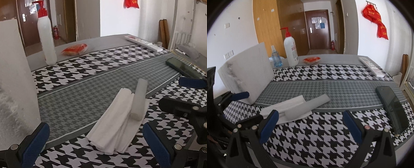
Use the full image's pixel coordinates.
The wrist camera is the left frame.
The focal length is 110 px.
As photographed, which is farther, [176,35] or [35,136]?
[176,35]

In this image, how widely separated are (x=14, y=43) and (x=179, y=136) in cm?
28.9

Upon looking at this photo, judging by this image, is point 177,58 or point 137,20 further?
point 137,20

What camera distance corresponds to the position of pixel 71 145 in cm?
13.3

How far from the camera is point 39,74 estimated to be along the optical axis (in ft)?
0.881

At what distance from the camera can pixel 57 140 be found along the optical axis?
0.137 meters

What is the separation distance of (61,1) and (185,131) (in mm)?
3083

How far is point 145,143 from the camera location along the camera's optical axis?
137 mm

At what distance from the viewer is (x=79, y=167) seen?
10.9cm

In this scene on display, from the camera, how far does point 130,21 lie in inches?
56.73

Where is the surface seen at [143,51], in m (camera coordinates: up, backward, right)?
(0.123, -0.398, 0.151)

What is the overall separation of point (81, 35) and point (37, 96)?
6.050 ft

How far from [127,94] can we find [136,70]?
0.383ft

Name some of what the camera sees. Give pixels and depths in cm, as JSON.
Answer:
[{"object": "folded white cloth", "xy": [113, 129], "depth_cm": 14.3}, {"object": "white foam roll", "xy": [139, 100], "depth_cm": 18.8}]

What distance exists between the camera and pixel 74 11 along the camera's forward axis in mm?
1685

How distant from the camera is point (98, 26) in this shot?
1.284 meters

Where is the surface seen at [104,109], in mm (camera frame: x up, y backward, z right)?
(-43, -186, 2)

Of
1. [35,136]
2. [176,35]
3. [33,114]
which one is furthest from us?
[176,35]
